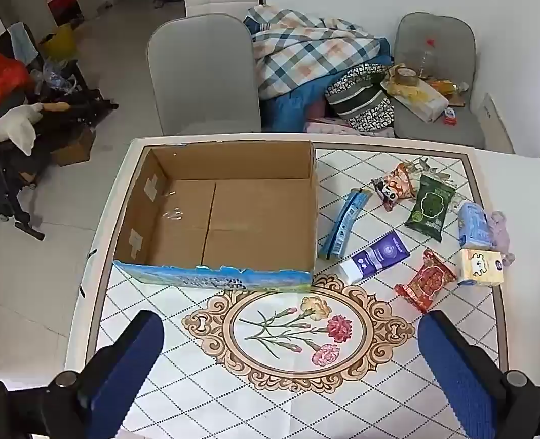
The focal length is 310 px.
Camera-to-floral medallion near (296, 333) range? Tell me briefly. It's 50.0 centimetres away.
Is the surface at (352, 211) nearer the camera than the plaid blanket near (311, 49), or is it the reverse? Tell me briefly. The surface at (352, 211), I think.
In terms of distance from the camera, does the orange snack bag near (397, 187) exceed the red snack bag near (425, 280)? Yes
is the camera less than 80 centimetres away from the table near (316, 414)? Yes
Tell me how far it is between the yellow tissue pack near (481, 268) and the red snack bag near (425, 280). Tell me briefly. 11.7 centimetres or so.
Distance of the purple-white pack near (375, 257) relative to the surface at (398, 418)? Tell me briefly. 29.4 centimetres
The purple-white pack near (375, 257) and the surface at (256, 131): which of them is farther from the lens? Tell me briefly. The farther one is the surface at (256, 131).
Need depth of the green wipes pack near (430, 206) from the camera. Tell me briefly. Roughly 56.7 centimetres.
